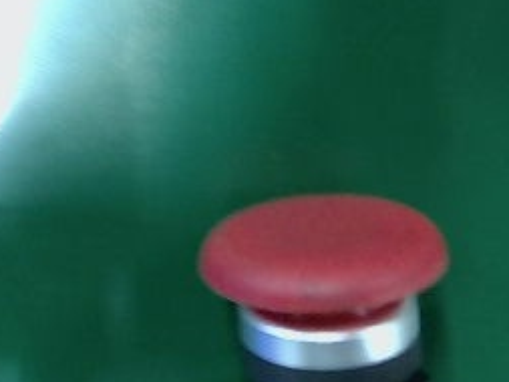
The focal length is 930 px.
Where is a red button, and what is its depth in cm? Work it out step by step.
Location: (320, 258)
Opposite edges: (200, 262), (445, 262)
Span in pixels = 445 - 200 = 245 px
Actual span ≈ 4.4 cm
Depth = focal length · actual span / span in pixels = 930 · 4.4 / 245 = 16.7 cm
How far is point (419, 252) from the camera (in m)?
0.164
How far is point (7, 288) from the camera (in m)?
0.172
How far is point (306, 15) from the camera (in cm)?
16.1
